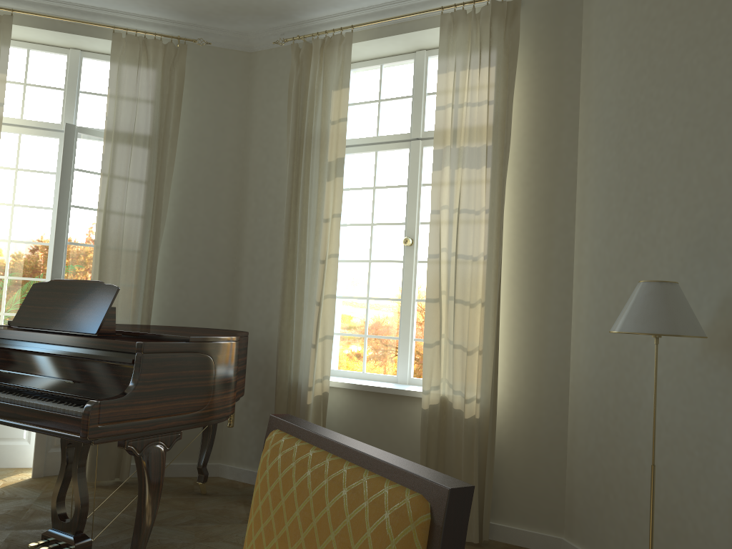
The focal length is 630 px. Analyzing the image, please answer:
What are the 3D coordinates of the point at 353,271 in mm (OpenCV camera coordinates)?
(-99, -20, 5003)

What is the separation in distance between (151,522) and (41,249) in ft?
9.94

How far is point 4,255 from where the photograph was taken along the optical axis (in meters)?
5.02

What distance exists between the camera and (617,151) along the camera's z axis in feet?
11.6

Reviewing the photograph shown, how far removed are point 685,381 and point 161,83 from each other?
4201 mm

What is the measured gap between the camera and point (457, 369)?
3997 millimetres

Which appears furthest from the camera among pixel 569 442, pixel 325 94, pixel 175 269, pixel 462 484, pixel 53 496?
pixel 175 269

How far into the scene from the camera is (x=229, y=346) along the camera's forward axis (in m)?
3.39

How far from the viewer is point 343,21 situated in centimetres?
480

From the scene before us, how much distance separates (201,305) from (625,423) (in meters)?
3.27

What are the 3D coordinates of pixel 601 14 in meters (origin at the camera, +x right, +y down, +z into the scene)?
(1.41, -1.55, 3.79)

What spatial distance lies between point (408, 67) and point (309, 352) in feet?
7.62

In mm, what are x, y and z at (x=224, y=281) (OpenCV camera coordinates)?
(-1155, 55, 5161)

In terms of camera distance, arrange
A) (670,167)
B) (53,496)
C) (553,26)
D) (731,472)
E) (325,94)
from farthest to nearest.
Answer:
(325,94) → (553,26) → (53,496) → (670,167) → (731,472)

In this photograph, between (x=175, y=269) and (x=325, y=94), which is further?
(x=175, y=269)

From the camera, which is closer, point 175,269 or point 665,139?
point 665,139

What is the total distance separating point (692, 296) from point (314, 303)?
8.03 ft

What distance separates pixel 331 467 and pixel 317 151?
3.77 meters

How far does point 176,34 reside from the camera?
16.8ft

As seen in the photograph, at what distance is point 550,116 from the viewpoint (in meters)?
4.02

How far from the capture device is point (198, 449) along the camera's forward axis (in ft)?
16.5

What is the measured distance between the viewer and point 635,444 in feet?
10.6

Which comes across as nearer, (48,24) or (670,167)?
(670,167)
